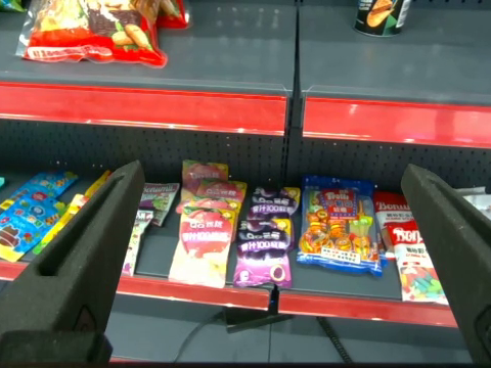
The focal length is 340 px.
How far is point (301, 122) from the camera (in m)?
0.349
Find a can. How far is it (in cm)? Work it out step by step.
Position in the image: (388, 25)
Edge pixels: (356, 18), (404, 18)
Size in pixels = 404 - 356 = 48 px
Physical size ~ 6.0 cm
Depth = focal length * physical size / size in pixels = 340 * 6.0 / 48 = 42.5 cm
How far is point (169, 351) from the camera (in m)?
0.883
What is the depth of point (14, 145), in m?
0.832
